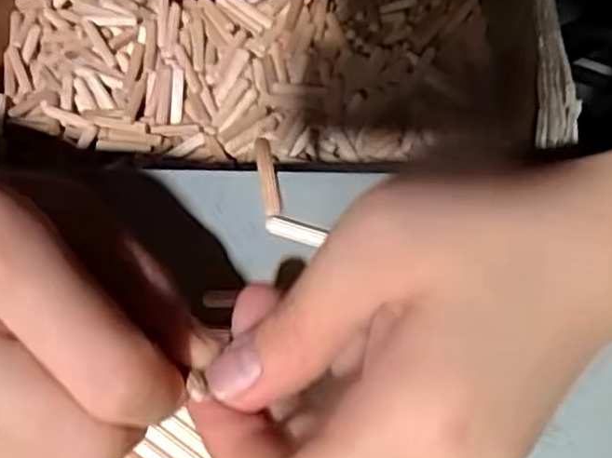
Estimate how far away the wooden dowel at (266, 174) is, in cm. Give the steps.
Endpoints: (260, 138), (274, 217)
Physical span ≈ 2.9 cm
Span in the image = sqrt((274 - 260)^2 + (217 - 138)^2) = 80 px
Focal length ≈ 700 px
Depth = focal length * physical span / span in the image = 700 * 2.9 / 80 = 25.4 cm
